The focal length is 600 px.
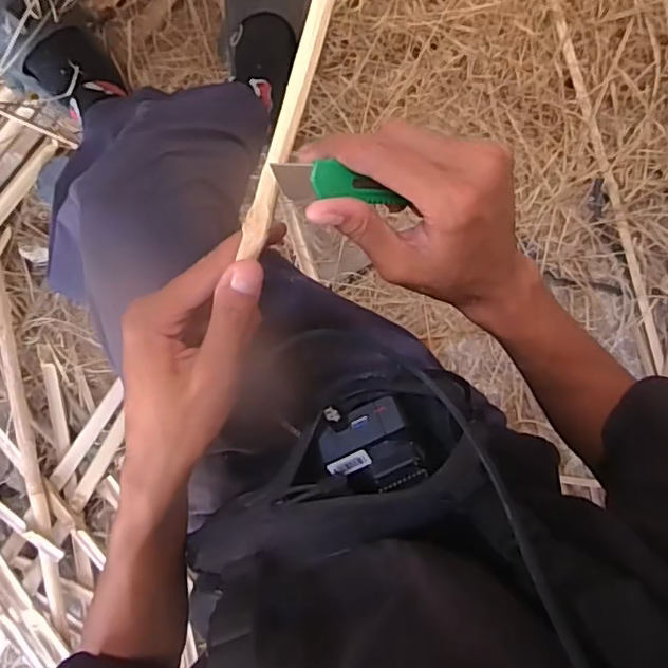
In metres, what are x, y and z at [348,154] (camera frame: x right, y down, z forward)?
(0.007, -0.090, 0.301)

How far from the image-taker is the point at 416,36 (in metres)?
0.88

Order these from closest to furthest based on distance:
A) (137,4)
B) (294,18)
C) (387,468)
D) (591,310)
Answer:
1. (387,468)
2. (294,18)
3. (137,4)
4. (591,310)

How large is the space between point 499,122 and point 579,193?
0.548 feet

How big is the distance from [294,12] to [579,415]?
63.0cm

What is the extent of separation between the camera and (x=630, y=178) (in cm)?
91.9

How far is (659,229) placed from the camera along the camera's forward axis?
0.94 m

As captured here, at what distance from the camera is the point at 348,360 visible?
0.55m

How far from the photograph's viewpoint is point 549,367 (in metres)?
0.41

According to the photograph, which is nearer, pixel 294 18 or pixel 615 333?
pixel 294 18

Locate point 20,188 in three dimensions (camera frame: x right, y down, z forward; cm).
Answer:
(-48.5, -22.5, 92.5)

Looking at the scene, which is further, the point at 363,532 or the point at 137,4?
the point at 137,4

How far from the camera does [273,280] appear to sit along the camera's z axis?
583 mm

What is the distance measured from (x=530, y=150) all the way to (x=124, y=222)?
715 millimetres

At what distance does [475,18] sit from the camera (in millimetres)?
858

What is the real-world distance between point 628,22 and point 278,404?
0.79m

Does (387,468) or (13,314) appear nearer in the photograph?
(387,468)

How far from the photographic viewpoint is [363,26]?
0.87 meters

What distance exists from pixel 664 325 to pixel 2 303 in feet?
3.45

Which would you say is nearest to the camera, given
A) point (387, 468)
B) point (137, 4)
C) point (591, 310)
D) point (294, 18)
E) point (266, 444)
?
point (387, 468)

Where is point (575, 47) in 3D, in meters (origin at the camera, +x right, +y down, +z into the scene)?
(0.358, -0.425, 0.885)

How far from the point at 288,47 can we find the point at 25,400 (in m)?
0.67

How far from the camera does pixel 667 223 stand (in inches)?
37.07
